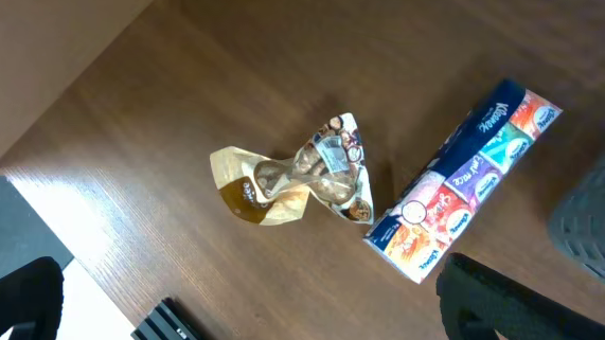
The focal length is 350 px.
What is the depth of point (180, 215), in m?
0.497
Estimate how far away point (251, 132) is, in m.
0.510
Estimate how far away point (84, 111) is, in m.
0.554
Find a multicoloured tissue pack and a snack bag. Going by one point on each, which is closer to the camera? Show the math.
Multicoloured tissue pack: pixel (420, 227), depth ≈ 39.7 cm
Snack bag: pixel (267, 185), depth ≈ 44.3 cm
Compare the depths: 39.7 < 44.3
Closer: multicoloured tissue pack
